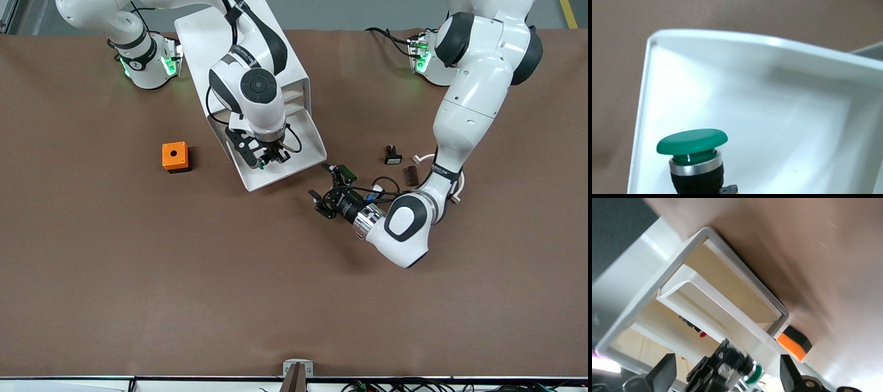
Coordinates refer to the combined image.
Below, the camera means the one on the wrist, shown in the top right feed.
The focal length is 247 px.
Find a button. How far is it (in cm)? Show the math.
Pixel: (693, 142)
Opposite edges: (661, 154), (727, 139)
Apparent size = sqrt((727 - 661)**2 + (154 - 139)**2) = 68 px
True size ~ 3.6 cm
Distance from the camera = focal length * true size / apparent size = 247 * 3.6 / 68 = 13.1 cm
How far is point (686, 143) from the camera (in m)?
0.127
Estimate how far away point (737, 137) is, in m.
0.215
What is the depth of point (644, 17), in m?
0.256
